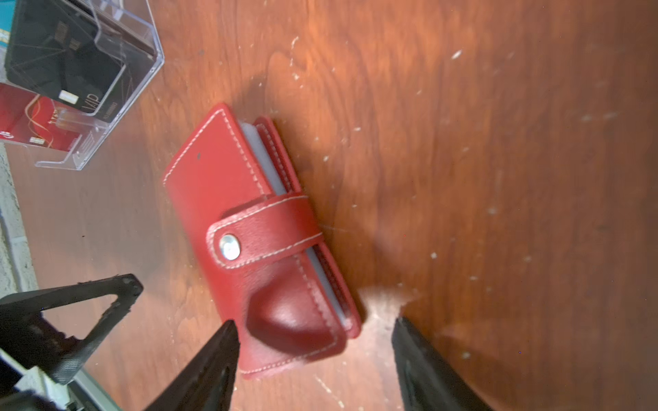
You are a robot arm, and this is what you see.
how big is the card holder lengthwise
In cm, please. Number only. 10.5
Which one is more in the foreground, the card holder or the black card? card holder
